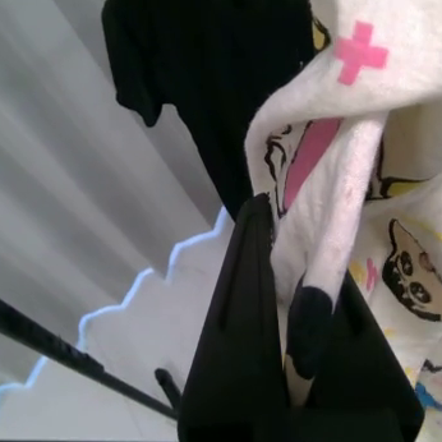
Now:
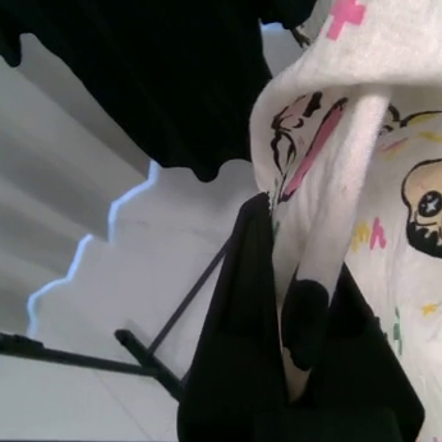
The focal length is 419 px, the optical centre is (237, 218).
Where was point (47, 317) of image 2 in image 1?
[96, 339]
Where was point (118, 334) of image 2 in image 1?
[157, 372]
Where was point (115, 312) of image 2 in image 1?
[158, 349]
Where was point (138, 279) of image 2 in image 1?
[187, 323]
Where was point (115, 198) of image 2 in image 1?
[180, 240]
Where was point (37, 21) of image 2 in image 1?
[178, 94]
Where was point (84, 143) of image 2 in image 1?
[169, 188]
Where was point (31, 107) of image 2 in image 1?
[134, 151]
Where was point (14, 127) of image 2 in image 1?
[116, 164]
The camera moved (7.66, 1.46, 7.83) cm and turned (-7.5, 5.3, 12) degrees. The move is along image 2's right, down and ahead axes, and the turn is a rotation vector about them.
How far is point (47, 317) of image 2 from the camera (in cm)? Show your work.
In image 1: (96, 339)
Lens distortion: small
Without the rotation = (96, 339) rotated by (7.5, -5.3, -12) degrees = (80, 315)
Parallax in x = 80 - 47 = 33 px
Pixels from centre = 80 - 237 = -157 px
Depth = (focal length * move right - pixels from centre * move ahead) / parallax = (419 * 7.66 - (-157) * 7.83) / 33 = (3209.54 - (-1229.31)) / 33 = 4438.85 / 33 = 134.5 cm
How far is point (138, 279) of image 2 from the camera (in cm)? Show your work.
In image 1: (187, 323)
Lens distortion: small
Without the rotation = (187, 323) rotated by (7.5, -5.3, -12) degrees = (166, 280)
Parallax in x = 166 - 138 = 28 px
Pixels from centre = 166 - 237 = -71 px
Depth = (focal length * move right - pixels from centre * move ahead) / parallax = (419 * 7.66 - (-71) * 7.83) / 28 = (3209.54 - (-555.93)) / 28 = 3765.47 / 28 = 134.5 cm
